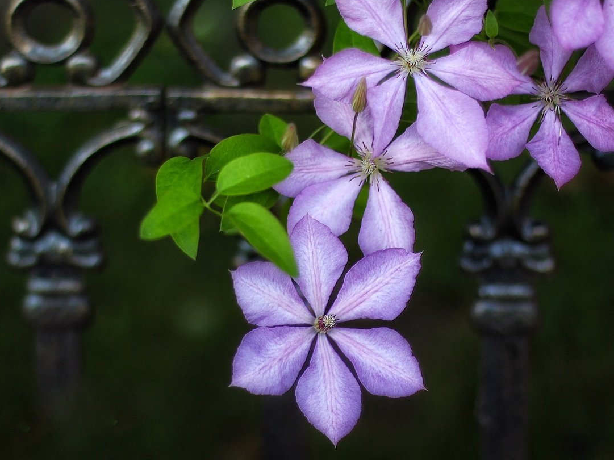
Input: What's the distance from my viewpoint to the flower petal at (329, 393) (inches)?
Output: About 26.8 in.
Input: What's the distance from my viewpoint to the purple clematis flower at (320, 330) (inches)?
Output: About 27.4 in.
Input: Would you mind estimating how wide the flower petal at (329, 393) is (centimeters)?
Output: Something like 3.5 cm.
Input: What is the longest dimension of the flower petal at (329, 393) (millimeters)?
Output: It's 64 mm long.
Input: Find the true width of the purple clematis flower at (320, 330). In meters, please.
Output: Probably around 0.128 m.
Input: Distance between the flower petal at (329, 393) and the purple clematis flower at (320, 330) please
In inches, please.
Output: About 1.5 in.
